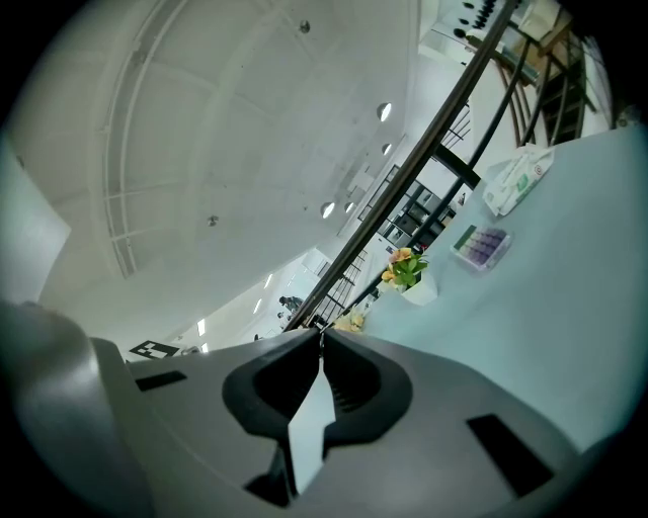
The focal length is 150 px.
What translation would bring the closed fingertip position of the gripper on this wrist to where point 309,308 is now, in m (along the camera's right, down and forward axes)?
(-0.092, 0.283, 0.847)

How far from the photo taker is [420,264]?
300 millimetres

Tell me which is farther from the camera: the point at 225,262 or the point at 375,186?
the point at 375,186

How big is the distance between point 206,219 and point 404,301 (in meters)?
3.03

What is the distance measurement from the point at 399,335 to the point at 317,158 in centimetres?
448.1

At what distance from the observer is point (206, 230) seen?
2.31m

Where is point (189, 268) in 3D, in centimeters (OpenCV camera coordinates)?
(-242.9, 22.6, 222.7)

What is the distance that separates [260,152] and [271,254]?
2702 mm

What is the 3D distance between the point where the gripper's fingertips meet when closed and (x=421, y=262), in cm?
29.5

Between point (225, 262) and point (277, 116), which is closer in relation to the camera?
point (277, 116)

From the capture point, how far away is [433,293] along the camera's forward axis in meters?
0.30

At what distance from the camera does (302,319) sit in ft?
3.35

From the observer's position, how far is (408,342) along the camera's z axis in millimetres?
286

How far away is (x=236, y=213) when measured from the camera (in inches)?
110.65

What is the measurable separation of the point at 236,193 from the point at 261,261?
6.499 feet

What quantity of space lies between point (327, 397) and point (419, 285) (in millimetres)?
436

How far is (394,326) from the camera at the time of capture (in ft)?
1.25

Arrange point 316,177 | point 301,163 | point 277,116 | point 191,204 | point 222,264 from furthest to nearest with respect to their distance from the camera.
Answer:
point 316,177, point 301,163, point 222,264, point 277,116, point 191,204

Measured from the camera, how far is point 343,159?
181.40 inches

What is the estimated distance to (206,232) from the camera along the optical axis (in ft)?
7.66

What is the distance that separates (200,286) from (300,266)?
13.224ft

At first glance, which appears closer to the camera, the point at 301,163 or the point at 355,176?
the point at 301,163

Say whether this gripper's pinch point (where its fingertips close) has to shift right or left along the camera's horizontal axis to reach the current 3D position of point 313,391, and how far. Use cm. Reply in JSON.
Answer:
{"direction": "left", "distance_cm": 3.7}

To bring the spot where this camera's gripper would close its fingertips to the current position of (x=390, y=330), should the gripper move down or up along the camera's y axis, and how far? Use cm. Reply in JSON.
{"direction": "down", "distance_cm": 15.5}

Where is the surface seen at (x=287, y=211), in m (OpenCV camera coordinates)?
(-1.083, -1.275, 4.244)

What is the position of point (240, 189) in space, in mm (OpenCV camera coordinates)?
(-1634, -1293, 2617)

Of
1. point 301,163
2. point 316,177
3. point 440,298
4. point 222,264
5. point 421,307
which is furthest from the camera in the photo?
point 316,177
